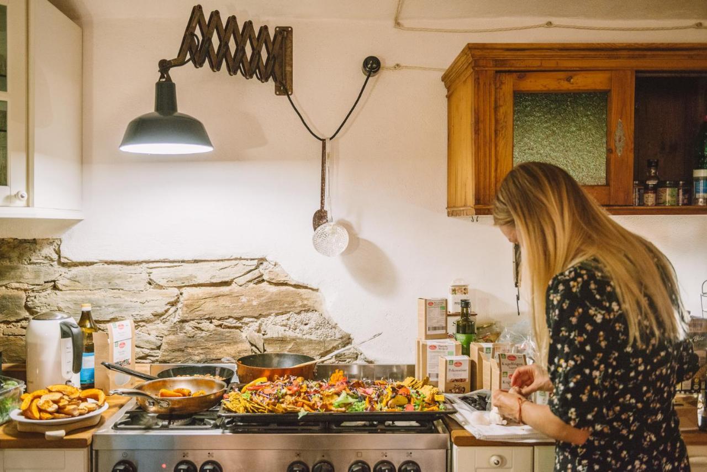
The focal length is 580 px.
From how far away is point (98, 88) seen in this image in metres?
2.51

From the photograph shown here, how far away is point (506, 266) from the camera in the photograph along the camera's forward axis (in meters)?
2.59

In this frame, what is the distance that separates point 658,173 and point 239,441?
74.8 inches

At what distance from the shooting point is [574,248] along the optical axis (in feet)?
4.50

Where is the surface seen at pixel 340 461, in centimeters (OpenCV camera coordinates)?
(-4, 72, 185)

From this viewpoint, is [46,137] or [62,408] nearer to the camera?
[62,408]

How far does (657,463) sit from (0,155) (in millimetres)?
2233

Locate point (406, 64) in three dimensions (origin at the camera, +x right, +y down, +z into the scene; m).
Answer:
(0.23, -0.76, 2.55)

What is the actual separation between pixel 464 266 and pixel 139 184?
148 cm

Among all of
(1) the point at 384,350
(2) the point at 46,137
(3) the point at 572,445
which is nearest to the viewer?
(3) the point at 572,445

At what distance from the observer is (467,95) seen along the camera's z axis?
2205 millimetres

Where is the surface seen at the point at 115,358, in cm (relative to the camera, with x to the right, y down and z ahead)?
(-93, 48, 225)

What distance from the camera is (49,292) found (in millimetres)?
2512

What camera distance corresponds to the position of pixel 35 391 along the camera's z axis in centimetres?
217

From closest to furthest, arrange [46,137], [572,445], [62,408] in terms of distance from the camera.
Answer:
[572,445]
[62,408]
[46,137]

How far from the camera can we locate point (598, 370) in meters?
1.30

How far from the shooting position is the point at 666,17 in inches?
99.3

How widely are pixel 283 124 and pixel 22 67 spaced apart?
3.28 ft

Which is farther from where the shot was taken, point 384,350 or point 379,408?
point 384,350

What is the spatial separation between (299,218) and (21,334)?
4.26ft

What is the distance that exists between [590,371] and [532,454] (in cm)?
65

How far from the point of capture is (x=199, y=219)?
8.34ft
